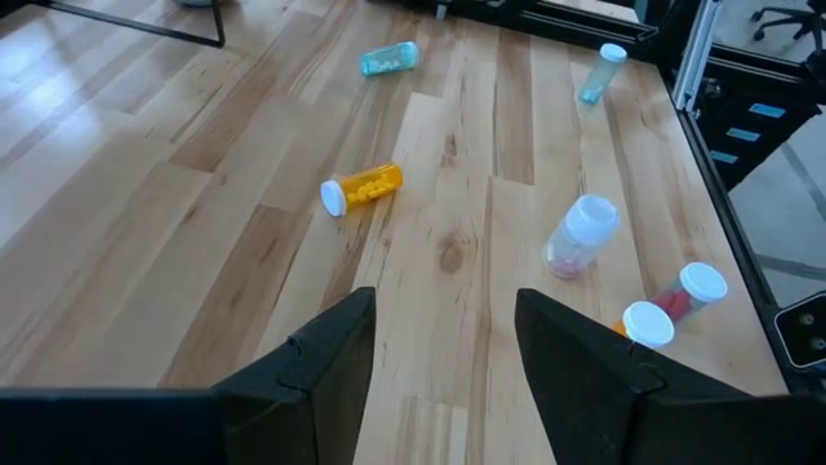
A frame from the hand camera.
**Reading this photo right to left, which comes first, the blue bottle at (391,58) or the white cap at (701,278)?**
the white cap

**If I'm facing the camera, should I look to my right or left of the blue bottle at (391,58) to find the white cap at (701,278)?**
left

